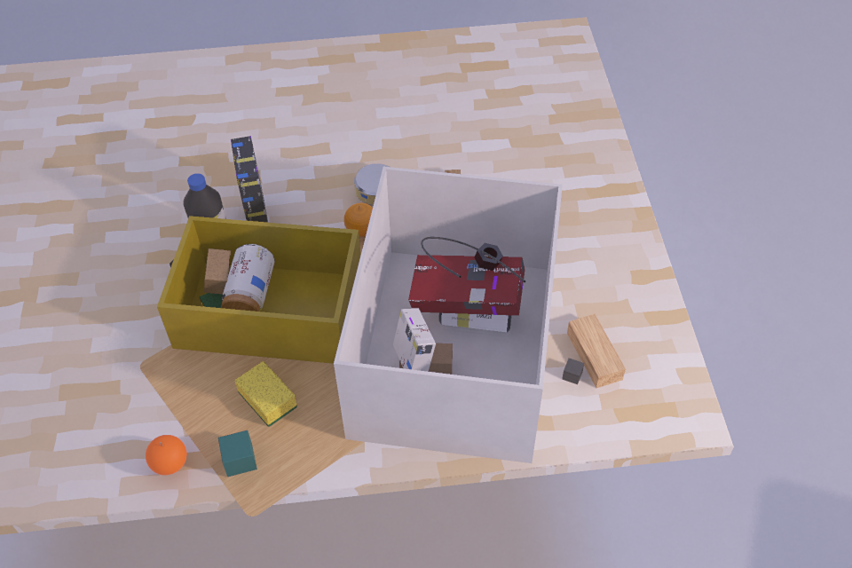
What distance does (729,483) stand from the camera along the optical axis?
235.6 cm

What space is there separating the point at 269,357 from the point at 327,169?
0.455m

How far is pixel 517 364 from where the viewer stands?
66.12 inches

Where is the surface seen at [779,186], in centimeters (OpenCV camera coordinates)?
(104.9, -28.8, 294.6)

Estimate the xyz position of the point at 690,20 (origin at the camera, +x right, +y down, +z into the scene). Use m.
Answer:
(0.916, -0.910, 3.436)

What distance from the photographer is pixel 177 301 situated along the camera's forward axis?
1688 mm

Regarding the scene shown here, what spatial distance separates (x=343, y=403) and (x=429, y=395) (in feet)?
0.470

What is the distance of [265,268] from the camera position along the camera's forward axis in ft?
5.587

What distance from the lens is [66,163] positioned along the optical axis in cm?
199.4

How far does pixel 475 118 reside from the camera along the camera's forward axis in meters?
2.060

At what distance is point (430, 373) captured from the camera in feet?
4.637

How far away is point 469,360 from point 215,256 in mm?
472

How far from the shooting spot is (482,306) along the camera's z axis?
1.631m

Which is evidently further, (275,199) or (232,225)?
(275,199)

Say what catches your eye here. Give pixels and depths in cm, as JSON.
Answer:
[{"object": "cube", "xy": [572, 371], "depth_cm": 164.1}, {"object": "block", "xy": [595, 351], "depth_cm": 165.7}]

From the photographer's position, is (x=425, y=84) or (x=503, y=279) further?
(x=425, y=84)

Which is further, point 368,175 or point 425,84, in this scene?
point 425,84

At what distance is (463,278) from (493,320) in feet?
0.299
